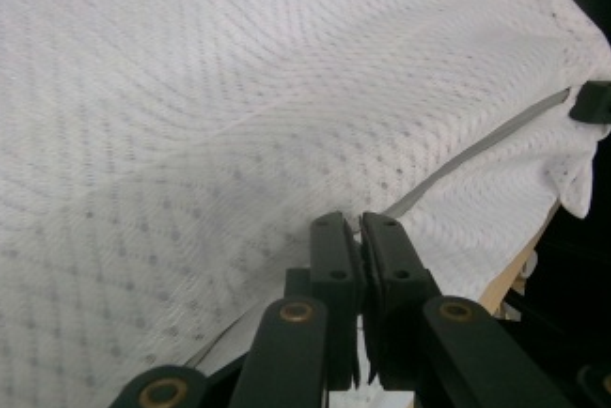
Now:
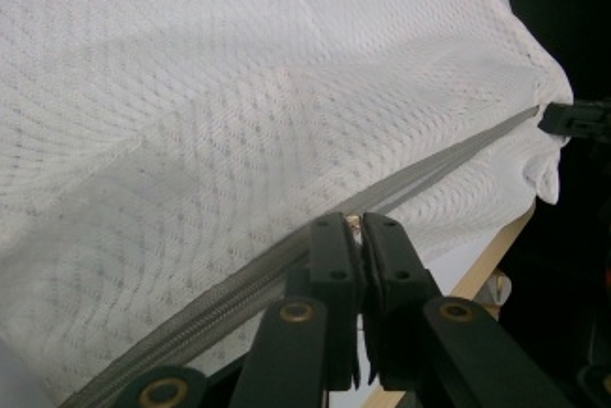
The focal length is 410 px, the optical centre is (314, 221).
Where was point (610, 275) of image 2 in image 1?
out of view
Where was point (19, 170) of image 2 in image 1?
out of view
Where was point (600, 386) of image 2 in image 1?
on the gripper
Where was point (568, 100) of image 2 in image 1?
out of view
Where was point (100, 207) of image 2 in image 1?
out of view
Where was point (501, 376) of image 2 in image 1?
on the gripper
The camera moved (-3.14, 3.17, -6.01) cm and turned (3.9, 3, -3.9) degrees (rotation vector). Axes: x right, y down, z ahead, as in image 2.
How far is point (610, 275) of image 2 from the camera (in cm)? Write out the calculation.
In image 1: out of view, so can't triangulate
Depth by eye ~ 39.1 cm
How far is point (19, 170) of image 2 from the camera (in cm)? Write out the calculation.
In image 1: out of view, so can't triangulate
Depth by eye ~ 10.2 cm
